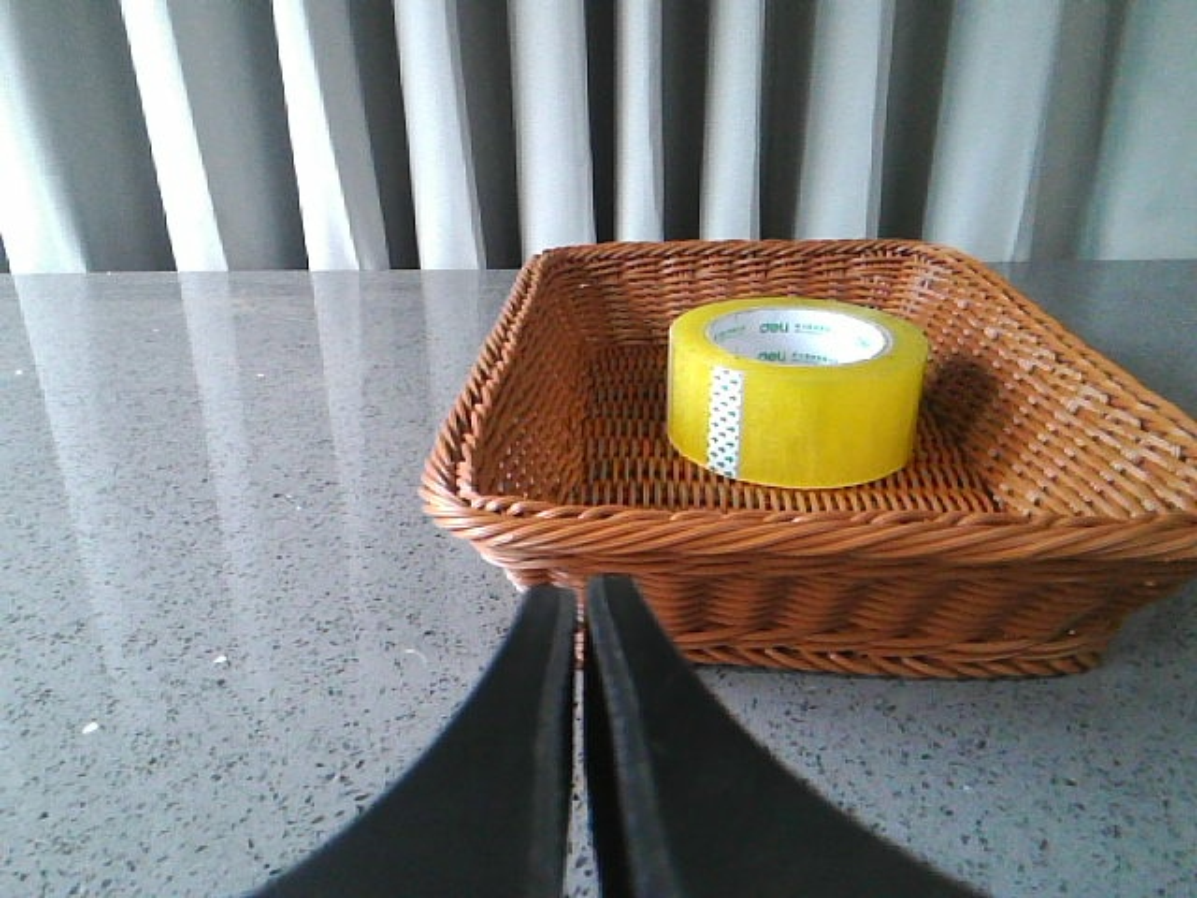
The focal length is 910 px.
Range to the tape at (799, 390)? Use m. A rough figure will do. 0.36 meters
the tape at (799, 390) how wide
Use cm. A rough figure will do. 11 centimeters
